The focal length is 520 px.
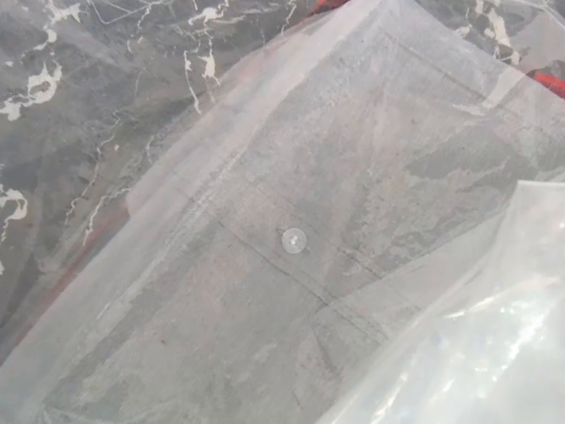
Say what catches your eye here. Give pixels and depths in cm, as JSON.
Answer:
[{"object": "frosted pouch", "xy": [292, 250], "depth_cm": 26.7}]

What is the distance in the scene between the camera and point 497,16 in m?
0.365

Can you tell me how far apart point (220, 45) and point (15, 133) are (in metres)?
0.122

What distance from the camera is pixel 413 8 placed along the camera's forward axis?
359 mm

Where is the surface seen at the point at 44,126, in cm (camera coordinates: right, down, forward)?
(-12.3, -3.9, 30.2)

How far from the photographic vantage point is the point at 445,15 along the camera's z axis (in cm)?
36.0

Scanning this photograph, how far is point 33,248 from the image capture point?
0.267m

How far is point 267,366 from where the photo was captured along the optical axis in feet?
0.784

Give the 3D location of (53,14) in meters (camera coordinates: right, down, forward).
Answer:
(-0.129, -0.102, 0.339)

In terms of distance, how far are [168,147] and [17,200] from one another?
78 mm

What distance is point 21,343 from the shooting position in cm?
24.3

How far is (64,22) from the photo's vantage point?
337 millimetres

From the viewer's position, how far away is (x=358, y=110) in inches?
12.23
